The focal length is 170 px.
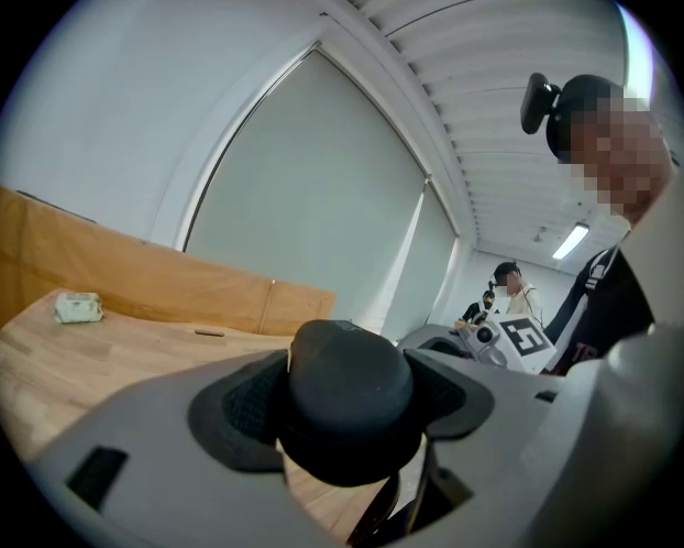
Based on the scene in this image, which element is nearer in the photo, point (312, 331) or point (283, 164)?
point (312, 331)

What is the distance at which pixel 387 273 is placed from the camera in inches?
66.02

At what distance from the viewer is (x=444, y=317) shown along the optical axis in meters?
3.276

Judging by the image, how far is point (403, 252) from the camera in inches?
69.85

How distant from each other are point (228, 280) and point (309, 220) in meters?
0.581

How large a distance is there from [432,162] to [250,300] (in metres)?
2.270

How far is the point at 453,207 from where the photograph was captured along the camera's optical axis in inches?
90.05

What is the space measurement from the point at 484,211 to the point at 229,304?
367.6 cm

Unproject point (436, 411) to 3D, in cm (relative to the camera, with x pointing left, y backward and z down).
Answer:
(-4.8, -6.5, 7.2)

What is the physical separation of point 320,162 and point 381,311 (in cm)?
152.7

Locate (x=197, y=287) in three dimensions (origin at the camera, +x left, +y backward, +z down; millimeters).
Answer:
(537, -503, 53)

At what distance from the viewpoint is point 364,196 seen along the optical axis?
1226 mm

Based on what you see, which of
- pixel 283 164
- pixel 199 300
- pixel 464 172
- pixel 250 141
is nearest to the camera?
pixel 199 300

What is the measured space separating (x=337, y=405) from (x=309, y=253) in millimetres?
1004

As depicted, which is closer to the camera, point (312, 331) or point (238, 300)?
point (312, 331)

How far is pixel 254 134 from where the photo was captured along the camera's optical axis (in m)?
0.620

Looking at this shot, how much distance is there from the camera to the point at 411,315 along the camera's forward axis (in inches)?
91.86

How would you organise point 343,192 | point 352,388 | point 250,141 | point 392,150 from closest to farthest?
point 352,388
point 250,141
point 343,192
point 392,150

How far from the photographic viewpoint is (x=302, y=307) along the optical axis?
862 millimetres

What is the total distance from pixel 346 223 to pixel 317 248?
0.307 meters

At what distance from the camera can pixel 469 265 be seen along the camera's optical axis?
136.05 inches

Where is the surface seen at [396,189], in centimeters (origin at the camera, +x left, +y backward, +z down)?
(-52.9, -146.2, -82.1)

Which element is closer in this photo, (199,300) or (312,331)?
(312,331)
